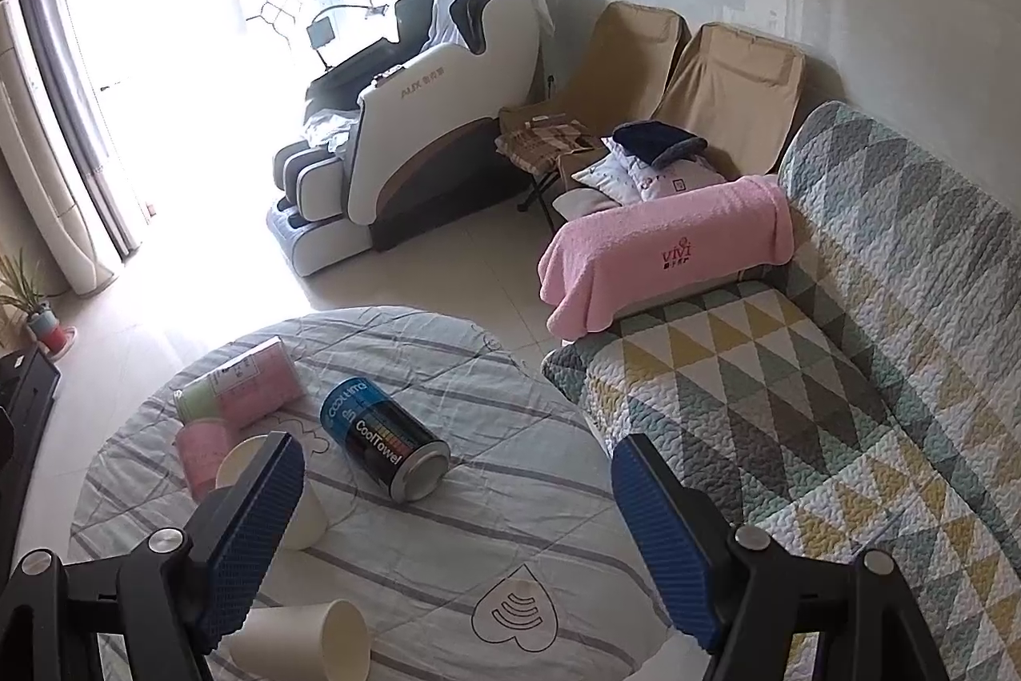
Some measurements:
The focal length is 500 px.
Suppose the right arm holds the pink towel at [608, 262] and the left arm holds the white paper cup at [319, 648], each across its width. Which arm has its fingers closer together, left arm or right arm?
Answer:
Left arm
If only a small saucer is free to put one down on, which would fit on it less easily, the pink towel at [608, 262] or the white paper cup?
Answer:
The pink towel
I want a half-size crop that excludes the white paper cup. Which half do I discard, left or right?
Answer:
Left
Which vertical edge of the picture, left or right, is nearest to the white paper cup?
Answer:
Left
